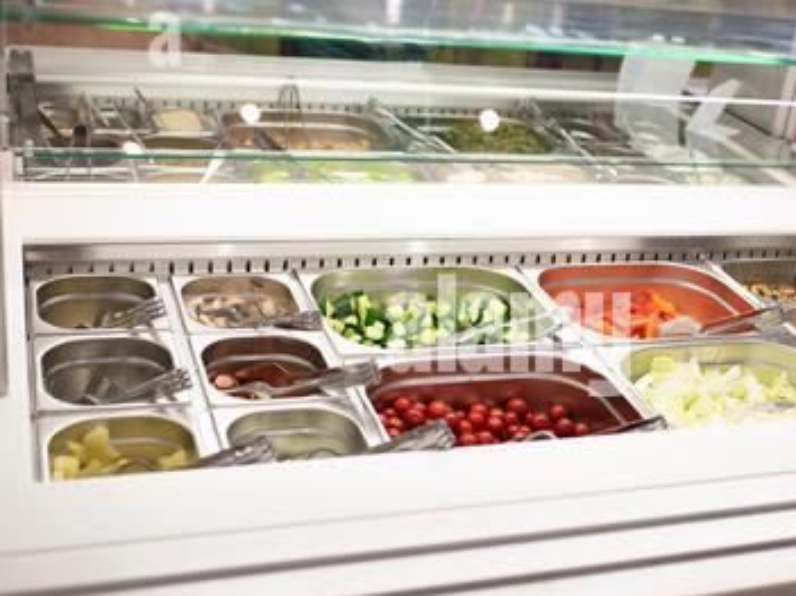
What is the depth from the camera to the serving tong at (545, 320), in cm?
166.2
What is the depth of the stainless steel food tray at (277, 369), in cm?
151.3
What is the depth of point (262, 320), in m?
1.54
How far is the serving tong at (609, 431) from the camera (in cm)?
139.2
